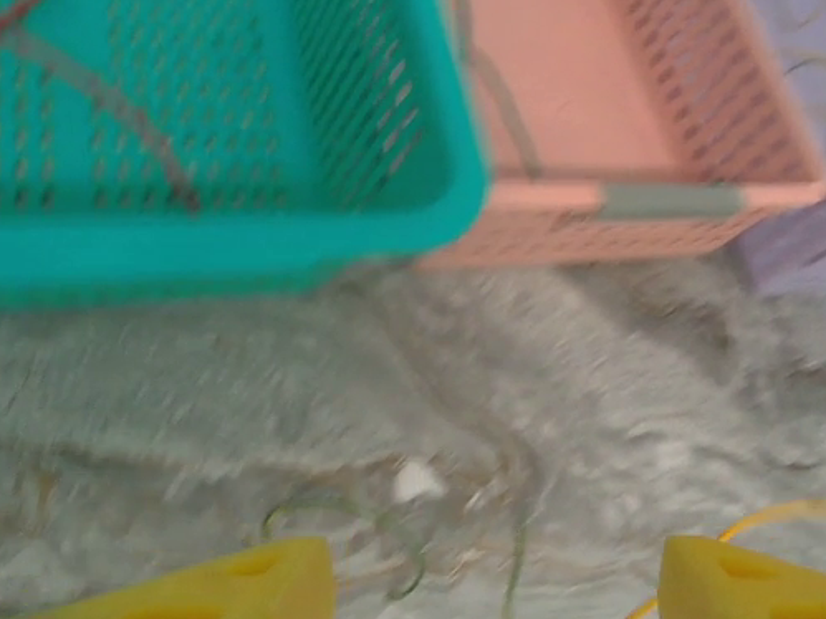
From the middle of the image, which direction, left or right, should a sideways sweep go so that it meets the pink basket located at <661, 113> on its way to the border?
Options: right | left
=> right
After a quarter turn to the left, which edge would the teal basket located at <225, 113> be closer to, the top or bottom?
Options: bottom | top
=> bottom
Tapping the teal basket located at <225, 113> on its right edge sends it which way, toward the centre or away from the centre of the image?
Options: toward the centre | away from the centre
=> away from the centre
